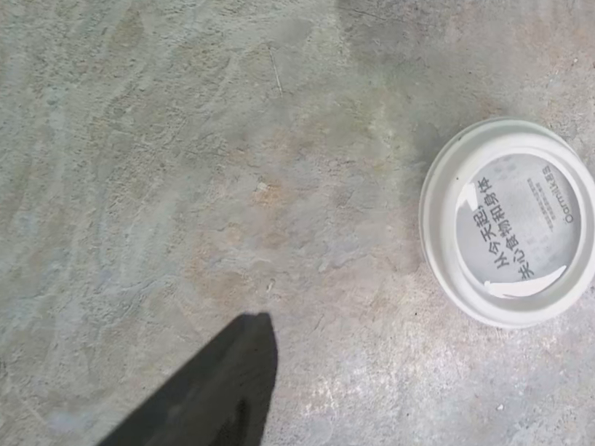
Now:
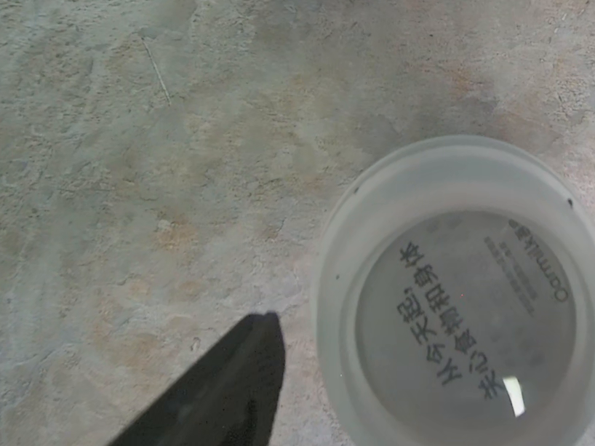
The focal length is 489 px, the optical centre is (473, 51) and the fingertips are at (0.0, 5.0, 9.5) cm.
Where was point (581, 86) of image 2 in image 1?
[565, 120]
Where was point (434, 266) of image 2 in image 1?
[496, 193]
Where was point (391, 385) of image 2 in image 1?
[473, 257]
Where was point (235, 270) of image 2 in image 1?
[310, 227]
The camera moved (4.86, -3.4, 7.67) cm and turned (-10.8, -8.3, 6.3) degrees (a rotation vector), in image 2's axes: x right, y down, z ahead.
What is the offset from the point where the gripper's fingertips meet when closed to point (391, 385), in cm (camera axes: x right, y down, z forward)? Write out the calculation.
Same point in image 1: (473, 257)
Lens distortion: small
With the camera's turn undone = (473, 257) rotated by (10.8, 8.3, -6.3) degrees = (559, 152)
Parallax in y = 152 - 385 = -233 px
Pixels from centre = 152 - 51 = 101 px
Depth = (focal length · move down - pixels from centre · move ahead) / parallax = (489 · (-3.4) - 101 · 7.67) / (-233) = (-1662.6 - 774.67) / (-233) = -2437.27 / (-233) = 10.5 cm
Right of the camera ≈ -1.7 cm
Down from the camera ≈ 6.7 cm
Offset = (right, down, depth) - fingertips = (-1.7, 6.7, 10.5) - (0.0, 5.0, 9.5) = (-1.7, 1.7, 1.0) cm
Between the fingers? no
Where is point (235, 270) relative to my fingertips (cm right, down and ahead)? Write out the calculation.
Same point in image 1: (310, 227)
Lens distortion: small
With the camera's turn undone = (310, 227) rotated by (10.8, 8.3, -6.3) degrees = (405, 136)
Parallax in x = 405 - 235 = 170 px
Pixels from centre = 405 - 473 = -68 px
Depth = (focal length · move right - pixels from centre · move ahead) / parallax = (489 · 4.86 - (-68) · 7.67) / 170 = (2376.54 - (-521.56)) / 170 = 2898.1 / 170 = 17.0 cm
Right of the camera ≈ -8.3 cm
Down from the camera ≈ 7.1 cm
Offset = (right, down, depth) - fingertips = (-8.3, 7.1, 17.0) - (0.0, 5.0, 9.5) = (-8.3, 2.1, 7.5) cm
Between the fingers? no
